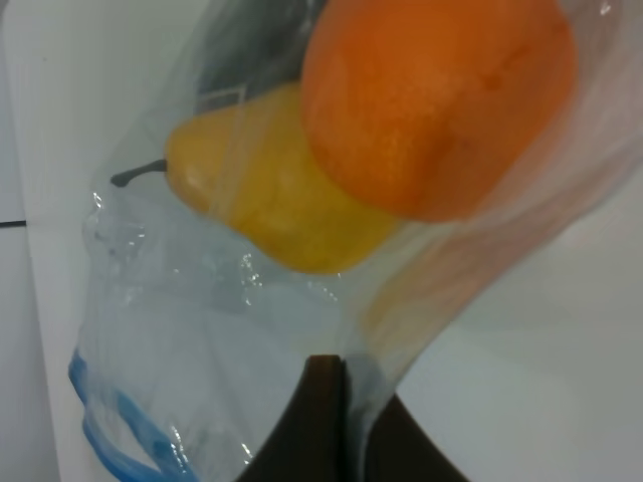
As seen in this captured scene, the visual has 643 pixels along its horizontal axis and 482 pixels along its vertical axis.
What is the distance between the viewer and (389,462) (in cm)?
8.0

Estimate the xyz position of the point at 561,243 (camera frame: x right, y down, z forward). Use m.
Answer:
(0.068, 0.000, 0.171)

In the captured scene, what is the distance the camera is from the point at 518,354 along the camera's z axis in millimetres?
196

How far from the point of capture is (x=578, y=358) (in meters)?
0.181

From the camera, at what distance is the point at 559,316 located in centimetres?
18.4

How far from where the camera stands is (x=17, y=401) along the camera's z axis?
629mm

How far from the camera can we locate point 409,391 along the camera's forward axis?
232 mm

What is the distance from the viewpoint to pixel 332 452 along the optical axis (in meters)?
0.084

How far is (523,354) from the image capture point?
0.195 metres

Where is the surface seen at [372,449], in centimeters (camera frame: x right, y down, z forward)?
(0.7, 2.8, 8.3)

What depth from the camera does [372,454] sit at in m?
0.082

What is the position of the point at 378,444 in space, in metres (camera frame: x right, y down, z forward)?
(0.008, 0.028, 0.085)
